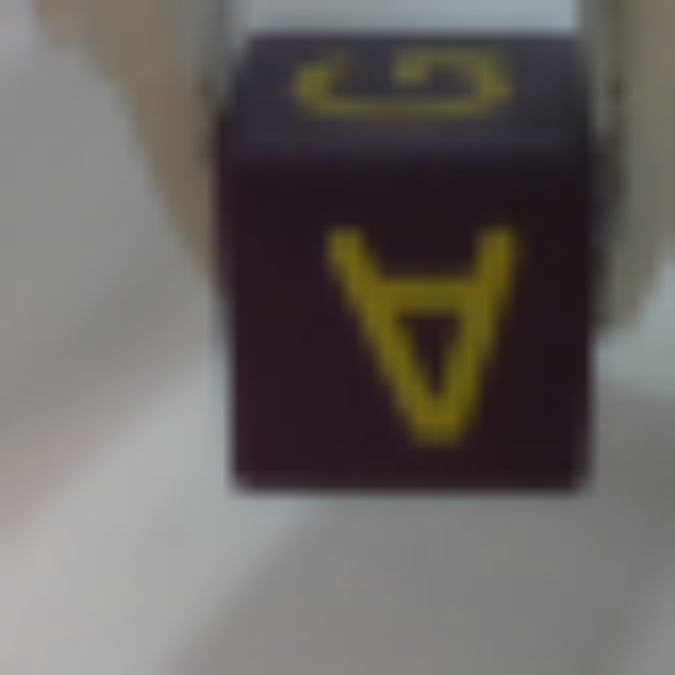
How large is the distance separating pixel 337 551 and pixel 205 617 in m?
0.03

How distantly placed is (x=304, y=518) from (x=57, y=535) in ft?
0.16

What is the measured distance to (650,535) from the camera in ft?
1.16

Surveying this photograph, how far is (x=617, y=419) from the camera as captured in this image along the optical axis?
1.248 ft

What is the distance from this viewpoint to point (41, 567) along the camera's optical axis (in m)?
0.35

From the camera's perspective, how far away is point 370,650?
13.14 inches

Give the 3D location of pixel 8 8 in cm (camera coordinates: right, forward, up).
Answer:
(-6.6, 35.1, 6.6)

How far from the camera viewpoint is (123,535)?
36.0cm

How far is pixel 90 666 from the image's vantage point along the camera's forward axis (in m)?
0.33

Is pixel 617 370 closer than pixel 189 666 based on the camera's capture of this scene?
No

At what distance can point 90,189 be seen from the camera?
0.37 meters

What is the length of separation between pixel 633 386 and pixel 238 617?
10.7cm

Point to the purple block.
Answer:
[403,255]

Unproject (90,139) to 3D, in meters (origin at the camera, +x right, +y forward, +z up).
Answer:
(-0.051, 0.364, 0.041)

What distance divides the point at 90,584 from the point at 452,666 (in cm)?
7.4

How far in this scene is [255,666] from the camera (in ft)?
1.09
